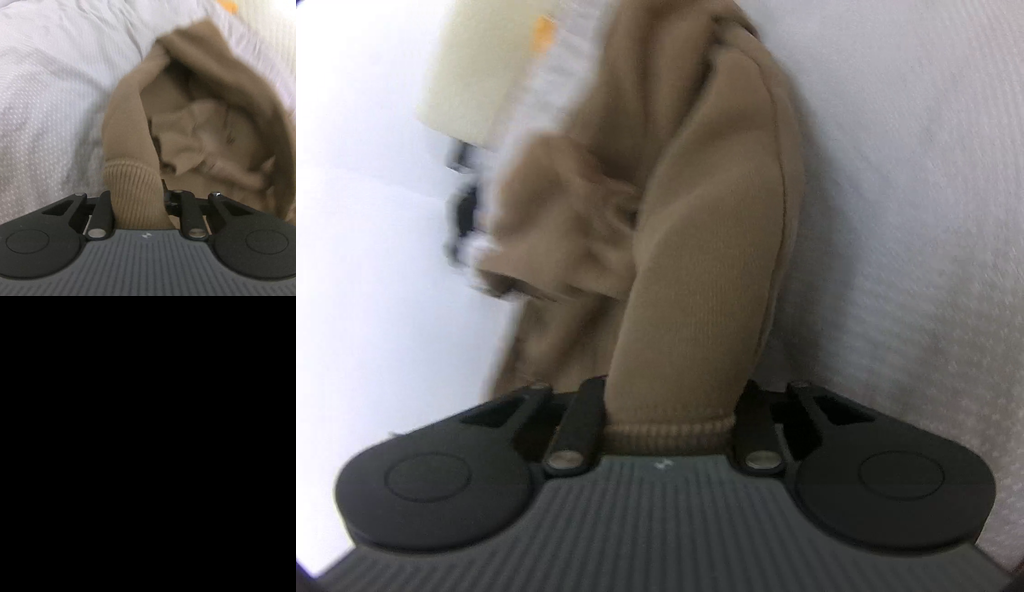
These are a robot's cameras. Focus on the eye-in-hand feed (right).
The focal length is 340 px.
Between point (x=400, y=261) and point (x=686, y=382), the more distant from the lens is point (x=400, y=261).
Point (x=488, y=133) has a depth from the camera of 101 cm.
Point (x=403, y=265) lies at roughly 111 cm from the camera.
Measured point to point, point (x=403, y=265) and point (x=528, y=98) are 95 cm apart.
